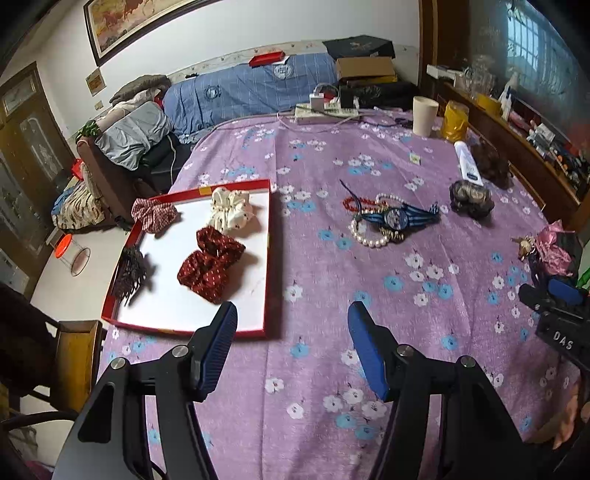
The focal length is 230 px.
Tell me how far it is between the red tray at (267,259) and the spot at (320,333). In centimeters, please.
11.5 centimeters
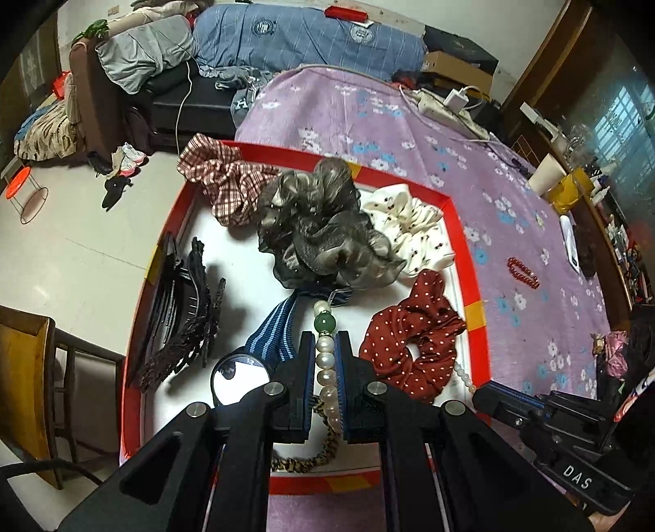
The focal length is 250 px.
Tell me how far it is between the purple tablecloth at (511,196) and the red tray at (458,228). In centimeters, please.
27.9 centimeters
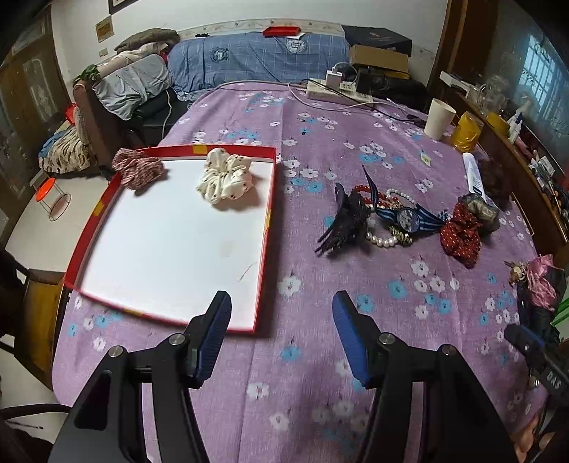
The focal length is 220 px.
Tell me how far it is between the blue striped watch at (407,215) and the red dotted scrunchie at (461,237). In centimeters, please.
10.9 centimeters
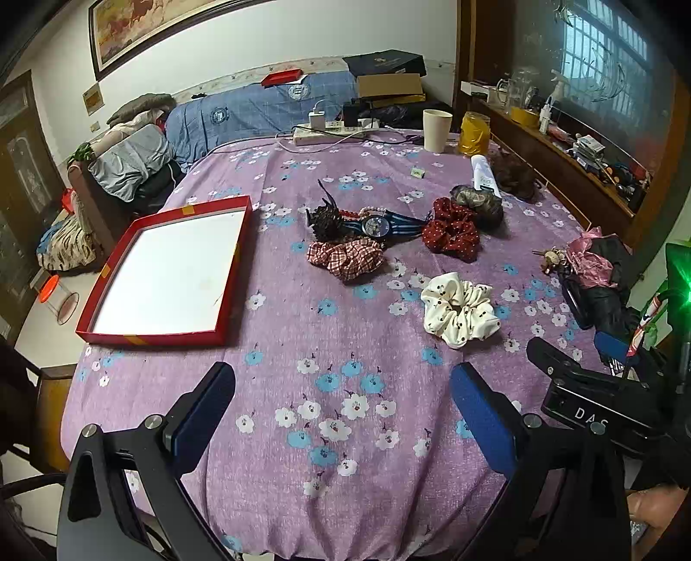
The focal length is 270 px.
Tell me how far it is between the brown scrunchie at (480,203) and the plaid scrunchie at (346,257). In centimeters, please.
20.9 centimeters
